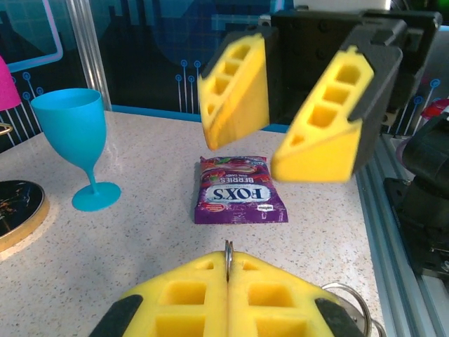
- Were the wrist camera rolled upside down about its lens axis, would the purple packet near <237, 191> show up to the left or right of the blue goblet near <69, 114>?
- left
- Which way, right or left, should you tell someone standing in front of the camera and facing it to turn so the blue goblet near <69, 114> is straight ahead?
- right
